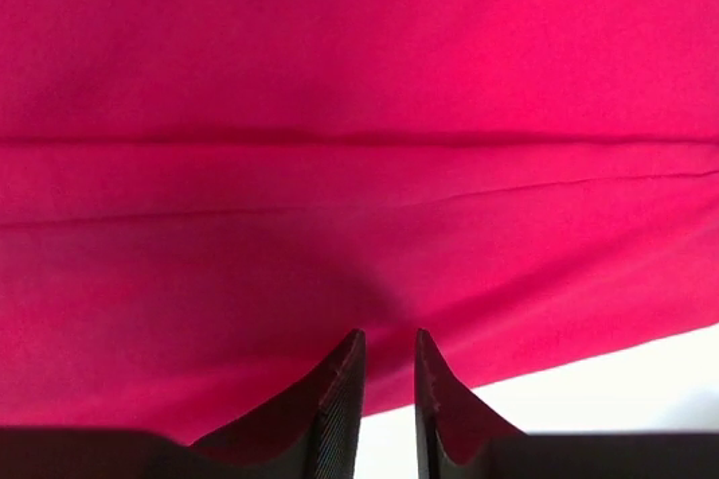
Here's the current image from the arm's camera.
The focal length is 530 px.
Is the magenta t-shirt at pixel (409, 154) still farther away than 53 millimetres along the line the tool tip is pointing?

no

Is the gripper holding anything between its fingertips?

No, the fingertips are apart and nothing is held between them.

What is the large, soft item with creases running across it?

A piece of pinkish-red fabric

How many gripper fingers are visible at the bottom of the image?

Two

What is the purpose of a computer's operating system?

It manages the computer's hardware and provides the services that other programs need to run.

